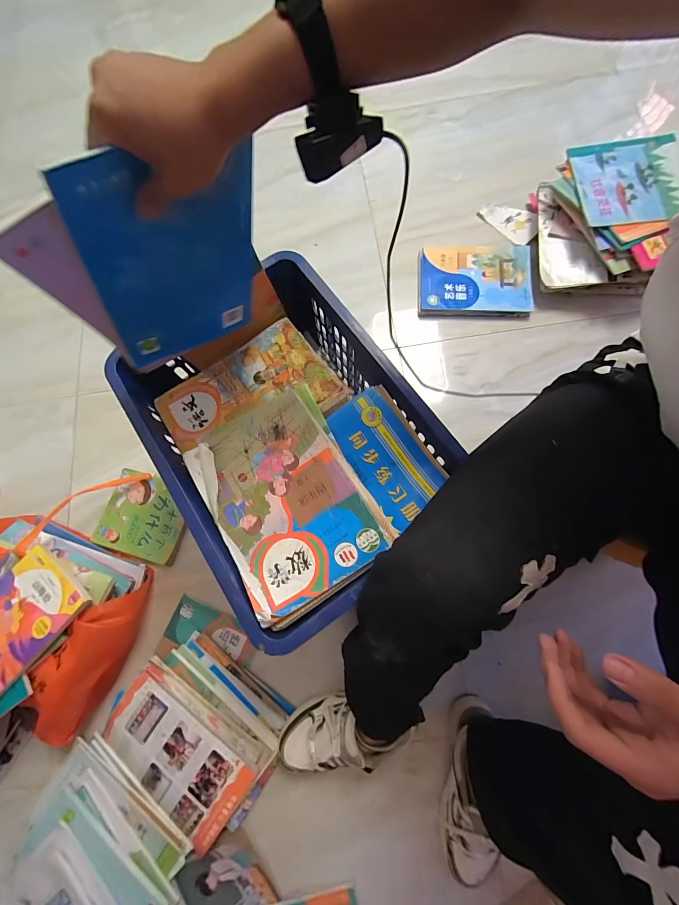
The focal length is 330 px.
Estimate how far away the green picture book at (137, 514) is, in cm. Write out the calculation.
Edges: (158, 476), (128, 556)
Actual span ≈ 18.7 cm
Apparent span = sqrt((158 - 128)^2 + (556 - 476)^2) = 85 px
Distance from the camera = focal length * actual span / apparent span = 330 * 18.7 / 85 = 72.6 cm
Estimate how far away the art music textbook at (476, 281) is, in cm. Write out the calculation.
Edges: (418, 282), (532, 279)
Actual span ≈ 28.0 cm
Apparent span = sqrt((532 - 418)^2 + (282 - 279)^2) = 114 px
Distance from the camera = focal length * actual span / apparent span = 330 * 28.0 / 114 = 81.1 cm
